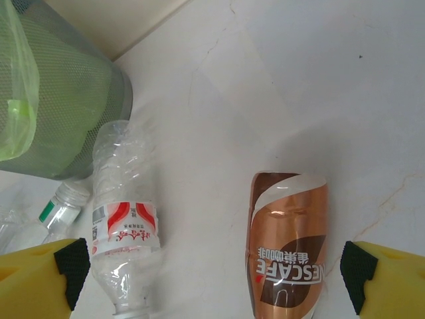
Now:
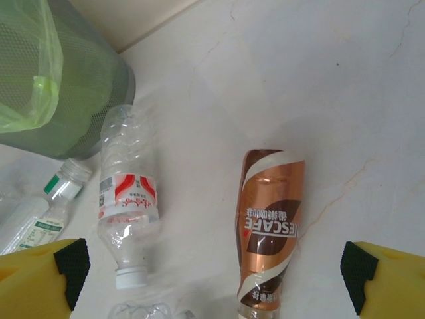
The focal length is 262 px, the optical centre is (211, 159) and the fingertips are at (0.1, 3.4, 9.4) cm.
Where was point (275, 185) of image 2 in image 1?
[292, 218]
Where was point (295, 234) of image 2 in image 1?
[321, 279]
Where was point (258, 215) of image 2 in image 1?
[272, 257]
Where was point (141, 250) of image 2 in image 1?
[140, 289]
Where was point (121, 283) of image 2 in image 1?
out of view
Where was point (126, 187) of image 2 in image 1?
[120, 217]
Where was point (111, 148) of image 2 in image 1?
[103, 172]
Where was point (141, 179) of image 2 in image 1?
[137, 207]
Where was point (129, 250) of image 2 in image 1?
[127, 291]
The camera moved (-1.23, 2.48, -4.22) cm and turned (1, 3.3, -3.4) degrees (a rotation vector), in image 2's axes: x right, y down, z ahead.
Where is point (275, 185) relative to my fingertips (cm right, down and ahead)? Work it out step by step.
In image 1: (292, 218)
Lens distortion: small
Corrected for the turn = (292, 218) rotated by (-1, -3.3, 3.4) degrees = (272, 226)
Parallax in y = 226 - 185 = 41 px
Pixels from centre = 226 - 159 = 67 px
Depth = (focal length * move down - pixels from centre * move ahead) / parallax = (262 * 2.48 - 67 * (-4.22)) / 41 = (649.76 - (-282.74)) / 41 = 932.5 / 41 = 22.7 cm
Right of the camera = (x - centre x) * depth / focal length = (275 - 211) * 22.7 / 262 = 5.5 cm
Down from the camera = (y - centre y) * depth / focal length = (185 - 159) * 22.7 / 262 = 2.3 cm
From the fingertips = (right, down, depth) - fingertips = (5.5, 2.3, 22.7) - (0.1, 3.4, 9.4) = (5.4, -1.1, 13.3) cm
Between the fingers? no
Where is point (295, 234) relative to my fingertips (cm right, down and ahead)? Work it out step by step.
In image 1: (321, 279)
Lens distortion: small
Corrected for the turn = (321, 279) rotated by (-1, -3.3, 3.4) degrees = (297, 288)
Parallax in y = 288 - 234 = 54 px
Pixels from centre = 288 - 159 = 129 px
Depth = (focal length * move down - pixels from centre * move ahead) / parallax = (262 * 2.48 - 129 * (-4.22)) / 54 = (649.76 - (-544.38)) / 54 = 1194.14 / 54 = 22.1 cm
Right of the camera ~ 7.2 cm
Down from the camera ~ 6.4 cm
From the fingertips = (right, down, depth) - fingertips = (7.2, 6.4, 22.1) - (0.1, 3.4, 9.4) = (7.1, 3.0, 12.7) cm
Between the fingers? no
